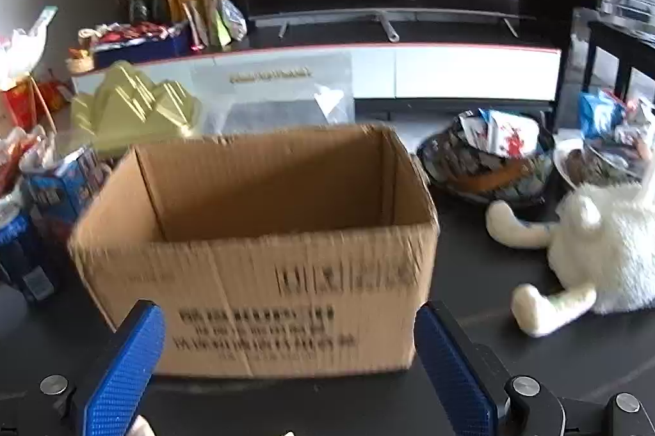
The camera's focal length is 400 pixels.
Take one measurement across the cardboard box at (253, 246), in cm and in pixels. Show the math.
Actual size ≈ 20.4 cm
Opposite edges: (248, 135), (261, 376)
Size in pixels = √((261 - 248)² + (376 - 135)²) = 241 px
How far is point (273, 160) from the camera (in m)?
0.349
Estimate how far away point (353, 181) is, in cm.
35.9
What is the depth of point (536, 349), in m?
0.284
